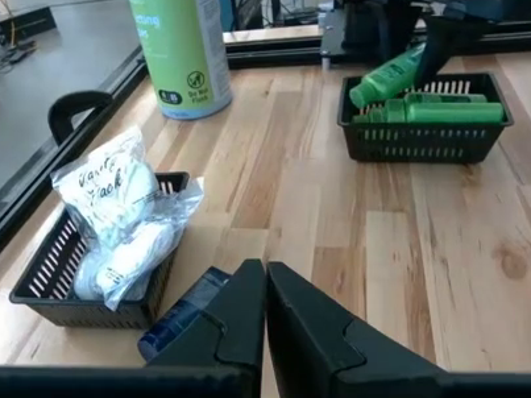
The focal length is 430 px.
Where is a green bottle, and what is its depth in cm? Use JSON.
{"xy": [391, 78], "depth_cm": 42.1}
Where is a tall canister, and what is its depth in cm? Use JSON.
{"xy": [174, 0], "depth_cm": 50.4}
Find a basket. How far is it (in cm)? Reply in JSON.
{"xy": [42, 290], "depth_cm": 35.4}
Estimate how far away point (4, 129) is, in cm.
288.9
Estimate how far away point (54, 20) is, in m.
4.876
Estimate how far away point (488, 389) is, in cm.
3.4
